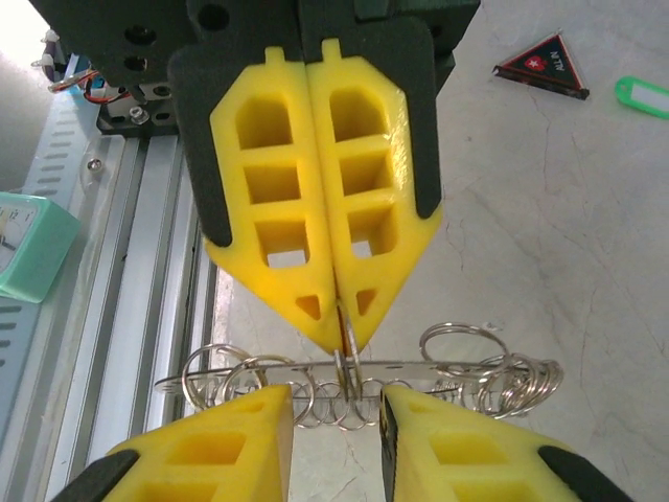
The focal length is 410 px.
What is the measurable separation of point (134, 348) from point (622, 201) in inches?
12.61

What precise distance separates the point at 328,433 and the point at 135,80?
0.186 metres

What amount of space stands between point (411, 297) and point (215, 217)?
0.181 metres

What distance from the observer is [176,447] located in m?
0.066

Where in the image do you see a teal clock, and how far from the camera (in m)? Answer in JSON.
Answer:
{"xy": [31, 246], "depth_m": 0.242}

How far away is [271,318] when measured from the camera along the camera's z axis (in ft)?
0.805

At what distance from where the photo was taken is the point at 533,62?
31.0cm

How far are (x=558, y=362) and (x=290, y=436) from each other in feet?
0.631

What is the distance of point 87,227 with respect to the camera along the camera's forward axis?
0.916 feet

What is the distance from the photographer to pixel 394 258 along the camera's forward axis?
90 mm

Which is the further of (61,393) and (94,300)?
(94,300)

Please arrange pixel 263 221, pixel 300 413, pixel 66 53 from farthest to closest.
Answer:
pixel 66 53 → pixel 300 413 → pixel 263 221

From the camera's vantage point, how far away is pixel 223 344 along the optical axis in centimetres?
24.0

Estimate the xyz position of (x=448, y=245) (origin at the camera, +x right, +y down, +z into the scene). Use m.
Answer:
(0.075, -0.005, 0.258)

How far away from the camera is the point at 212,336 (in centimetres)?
24.4

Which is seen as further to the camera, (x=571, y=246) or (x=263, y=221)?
(x=571, y=246)

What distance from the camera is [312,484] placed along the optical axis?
207mm

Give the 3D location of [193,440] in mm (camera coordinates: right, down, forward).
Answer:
(-24, 33, 71)
